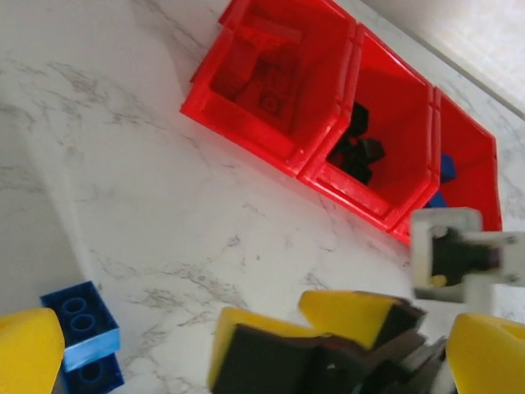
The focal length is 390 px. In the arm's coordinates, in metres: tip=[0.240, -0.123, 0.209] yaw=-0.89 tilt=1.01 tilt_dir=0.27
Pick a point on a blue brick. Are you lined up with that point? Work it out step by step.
Blue brick: pixel (93, 380)
Where the gripper would land if lowered straight down: (107, 346)
Gap right in the image ≈ -0.002 m
Gap up in the image ≈ -0.019 m
Image right, in the arm's axes = (cos(yaw), sin(yaw)) = (cos(-0.89), sin(-0.89)) = (0.629, -0.777)
Image up, in the arm's axes = (-sin(yaw), cos(yaw)) = (0.777, 0.629)
Move = gap right × image right + gap up × image up = -0.002 × (0.629, -0.777) + (-0.019) × (0.777, 0.629) = (-0.016, -0.010) m
Target = tip + move = (0.240, -0.123) + (-0.016, -0.010) = (0.224, -0.133) m
Distance to move = √((-0.016)² + (-0.010)²) = 0.019 m
Lined up (within 0.02 m)? 0.019 < 0.02, so yes
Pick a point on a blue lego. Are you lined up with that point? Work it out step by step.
Blue lego: pixel (91, 331)
Where the gripper would land if lowered straight down: (107, 346)
Gap right in the image ≈ -0.011 m
Gap up in the image ≈ 0.007 m
Image right, in the arm's axes = (cos(yaw), sin(yaw)) = (cos(-0.89), sin(-0.89)) = (0.629, -0.777)
Image up, in the arm's axes = (-sin(yaw), cos(yaw)) = (0.777, 0.629)
Move = gap right × image right + gap up × image up = -0.011 × (0.629, -0.777) + 0.007 × (0.777, 0.629) = (-0.001, 0.013) m
Target = tip + move = (0.240, -0.123) + (-0.001, 0.013) = (0.239, -0.110) m
Distance to move = √((-0.001)² + 0.013²) = 0.013 m
Lined up (within 0.02 m)? 0.013 < 0.02, so yes
